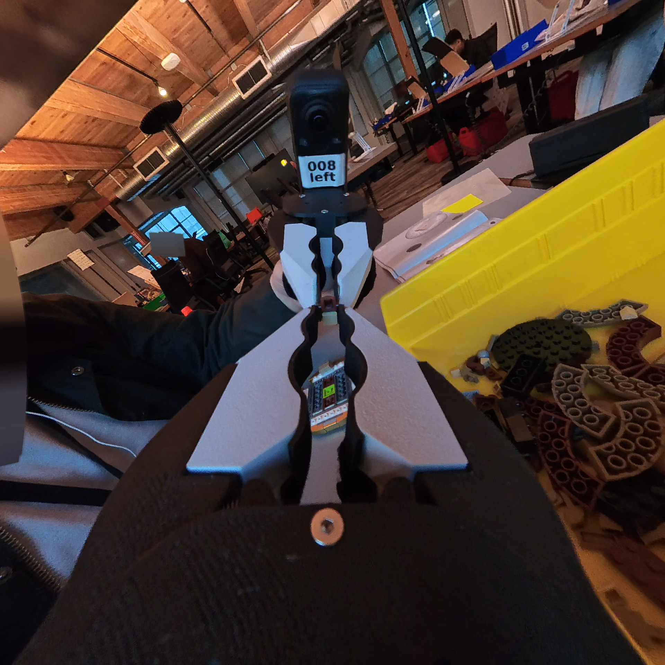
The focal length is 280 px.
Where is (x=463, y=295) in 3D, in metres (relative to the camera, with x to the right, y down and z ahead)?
(0.112, -0.031, 0.238)

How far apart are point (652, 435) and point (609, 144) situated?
455 mm

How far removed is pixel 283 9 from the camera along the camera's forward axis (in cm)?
484.0

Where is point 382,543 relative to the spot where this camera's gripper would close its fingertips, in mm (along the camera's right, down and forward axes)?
(10, 49, -105)

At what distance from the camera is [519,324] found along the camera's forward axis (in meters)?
0.25

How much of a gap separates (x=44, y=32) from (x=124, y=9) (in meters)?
0.65

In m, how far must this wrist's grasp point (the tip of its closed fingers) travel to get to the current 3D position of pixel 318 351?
0.29

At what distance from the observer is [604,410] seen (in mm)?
170

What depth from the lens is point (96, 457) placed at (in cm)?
32.4

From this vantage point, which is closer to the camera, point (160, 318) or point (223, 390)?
point (223, 390)

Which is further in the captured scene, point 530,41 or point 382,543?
point 530,41

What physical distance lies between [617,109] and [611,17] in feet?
5.99

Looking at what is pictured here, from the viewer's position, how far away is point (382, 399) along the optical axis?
0.08 m

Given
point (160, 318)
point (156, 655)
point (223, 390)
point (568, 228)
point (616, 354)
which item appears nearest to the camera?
point (156, 655)

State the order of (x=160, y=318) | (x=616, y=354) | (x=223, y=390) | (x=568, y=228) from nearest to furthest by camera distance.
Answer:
1. (x=223, y=390)
2. (x=616, y=354)
3. (x=568, y=228)
4. (x=160, y=318)

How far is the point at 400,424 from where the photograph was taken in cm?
7.4

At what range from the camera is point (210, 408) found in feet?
0.26

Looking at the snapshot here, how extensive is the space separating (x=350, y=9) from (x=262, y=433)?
726.3cm

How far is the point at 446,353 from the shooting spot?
25.7cm

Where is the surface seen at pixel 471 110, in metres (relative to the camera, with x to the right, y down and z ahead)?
(1.389, -2.213, 2.779)

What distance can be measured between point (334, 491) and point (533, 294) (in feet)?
0.80

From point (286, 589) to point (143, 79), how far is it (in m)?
6.47

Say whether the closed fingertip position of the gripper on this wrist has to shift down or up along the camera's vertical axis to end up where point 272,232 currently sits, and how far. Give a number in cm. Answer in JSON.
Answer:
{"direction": "up", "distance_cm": 6.3}

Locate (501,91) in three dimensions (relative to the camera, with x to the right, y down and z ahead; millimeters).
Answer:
(1982, -2827, 3275)

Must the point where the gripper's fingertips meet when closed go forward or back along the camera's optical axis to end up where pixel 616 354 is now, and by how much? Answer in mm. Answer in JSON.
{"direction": "forward", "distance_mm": 38}

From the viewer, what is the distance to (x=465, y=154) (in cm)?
347.6
